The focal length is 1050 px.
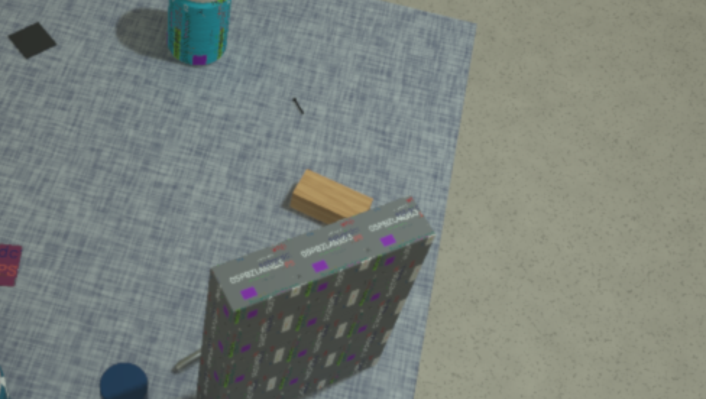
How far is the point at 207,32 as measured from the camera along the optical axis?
1.31m

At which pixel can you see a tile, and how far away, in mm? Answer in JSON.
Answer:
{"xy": [32, 41], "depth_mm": 1337}

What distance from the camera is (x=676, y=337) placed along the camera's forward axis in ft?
7.13

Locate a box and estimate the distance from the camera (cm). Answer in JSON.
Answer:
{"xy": [307, 310], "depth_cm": 94.0}

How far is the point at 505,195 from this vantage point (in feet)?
7.55

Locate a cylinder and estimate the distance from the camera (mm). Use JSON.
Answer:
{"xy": [123, 398], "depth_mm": 1013}

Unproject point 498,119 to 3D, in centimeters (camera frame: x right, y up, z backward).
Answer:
(32.7, 18.1, -241.6)

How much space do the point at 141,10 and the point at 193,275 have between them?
1.351 ft

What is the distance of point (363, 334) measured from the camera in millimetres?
1068

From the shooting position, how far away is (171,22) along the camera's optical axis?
4.318 ft

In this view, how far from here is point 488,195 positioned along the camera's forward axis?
7.520ft

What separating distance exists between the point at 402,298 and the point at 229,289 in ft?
0.73

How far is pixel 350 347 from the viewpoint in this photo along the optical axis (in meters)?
1.08

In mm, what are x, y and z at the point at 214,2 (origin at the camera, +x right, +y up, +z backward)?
(-168, 240, -1275)

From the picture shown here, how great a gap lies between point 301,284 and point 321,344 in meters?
0.16

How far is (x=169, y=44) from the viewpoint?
1.35 metres
